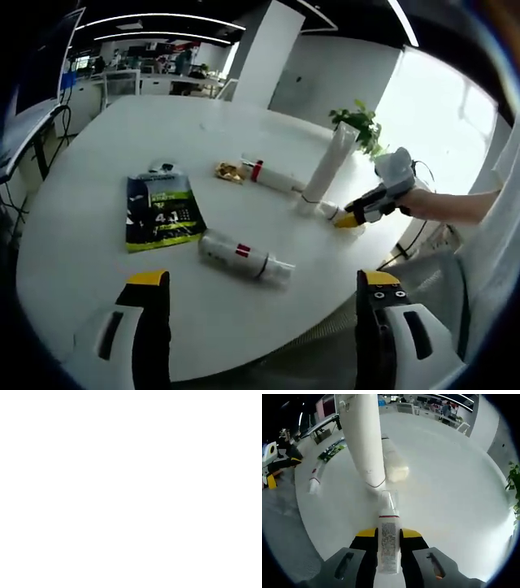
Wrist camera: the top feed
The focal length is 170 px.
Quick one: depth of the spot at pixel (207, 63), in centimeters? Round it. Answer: 439 cm.
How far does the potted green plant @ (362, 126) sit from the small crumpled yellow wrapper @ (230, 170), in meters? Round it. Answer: 0.90 m.
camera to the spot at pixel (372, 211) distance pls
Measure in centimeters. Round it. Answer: 27 cm.
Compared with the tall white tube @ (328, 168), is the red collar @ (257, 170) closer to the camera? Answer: No.
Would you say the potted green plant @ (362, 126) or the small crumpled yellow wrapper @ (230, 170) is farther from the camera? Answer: The potted green plant.
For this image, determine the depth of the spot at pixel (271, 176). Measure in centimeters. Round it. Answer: 35 cm.
